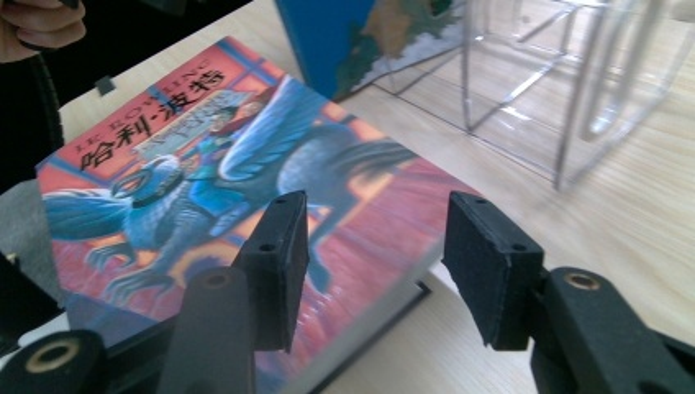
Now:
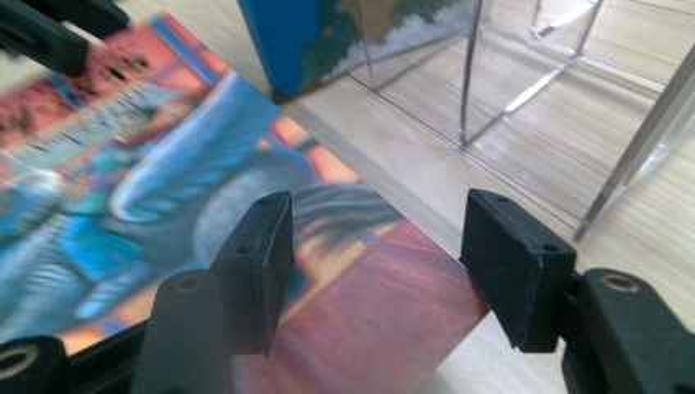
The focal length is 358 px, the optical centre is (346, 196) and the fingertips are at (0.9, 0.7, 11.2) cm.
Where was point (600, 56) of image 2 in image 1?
[581, 54]
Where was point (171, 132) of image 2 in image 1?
[251, 123]
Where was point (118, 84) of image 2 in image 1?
[206, 94]
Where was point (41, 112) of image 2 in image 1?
[156, 119]
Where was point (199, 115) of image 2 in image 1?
[269, 109]
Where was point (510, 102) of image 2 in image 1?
[507, 95]
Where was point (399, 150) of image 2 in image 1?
[417, 137]
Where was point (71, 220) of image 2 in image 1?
[194, 184]
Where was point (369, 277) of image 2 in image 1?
[396, 192]
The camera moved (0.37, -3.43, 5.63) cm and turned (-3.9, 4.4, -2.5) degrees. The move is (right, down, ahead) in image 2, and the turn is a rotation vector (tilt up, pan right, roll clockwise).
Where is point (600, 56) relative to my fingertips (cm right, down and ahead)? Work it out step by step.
Same point in image 1: (581, 54)
Lens distortion: small
Without the rotation = (581, 54) rotated by (3.9, -4.4, 2.5) degrees = (556, 42)
Shift in x = 556 - 600 = -44 px
Pixels from centre = 556 - 346 = 210 px
Depth = (focal length · move right - pixels from centre · move ahead) / shift = (358 · 0.37 - 210 · 5.63) / (-44) = (132.46 - 1182.3) / (-44) = -1049.84 / (-44) = 23.9 cm
Right of the camera ≈ 17.2 cm
Down from the camera ≈ -9.4 cm
Offset = (right, down, depth) - fingertips = (17.2, -9.4, 23.9) - (0.9, 0.7, 11.2) = (16.3, -10.1, 12.7) cm
Between the fingers? no
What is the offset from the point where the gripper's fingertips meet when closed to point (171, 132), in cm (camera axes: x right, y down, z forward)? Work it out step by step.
Same point in image 1: (251, 123)
Lens distortion: small
Without the rotation = (251, 123) rotated by (3.9, -4.4, 2.5) degrees = (223, 90)
Shift in x = 223 - 171 = 52 px
Pixels from centre = 223 - 346 = -123 px
Depth = (focal length · move right - pixels from centre · move ahead) / shift = (358 · 0.37 - (-123) · 5.63) / 52 = (132.46 - (-692.49)) / 52 = 824.95 / 52 = 15.9 cm
Right of the camera = (x - centre x) · depth / focal length = (171 - 346) · 15.9 / 358 = -7.8 cm
Down from the camera = (y - centre y) · depth / focal length = (132 - 196) · 15.9 / 358 = -2.8 cm
Offset = (right, down, depth) - fingertips = (-7.8, -2.8, 15.9) - (0.9, 0.7, 11.2) = (-8.7, -3.5, 4.7) cm
Between the fingers? no
